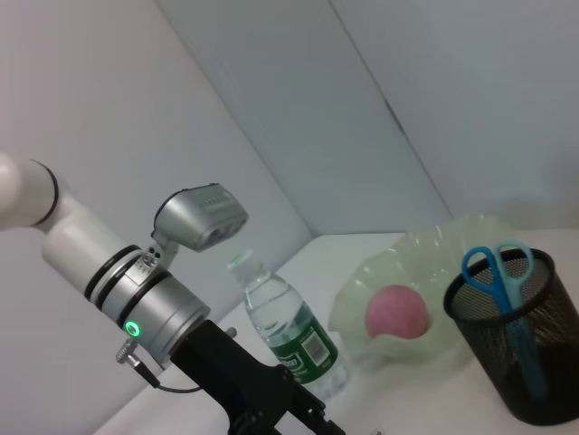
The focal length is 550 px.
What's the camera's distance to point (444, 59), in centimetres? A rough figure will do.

It's 58 cm away.

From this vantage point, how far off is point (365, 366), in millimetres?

Depth: 597 mm.

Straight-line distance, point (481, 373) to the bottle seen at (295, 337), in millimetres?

About 181 mm, straight-line.

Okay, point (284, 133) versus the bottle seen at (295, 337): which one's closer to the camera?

the bottle seen at (295, 337)

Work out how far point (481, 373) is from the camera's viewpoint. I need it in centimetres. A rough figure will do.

About 48 cm.

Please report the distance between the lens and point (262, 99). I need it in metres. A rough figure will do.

Depth: 0.90 m.

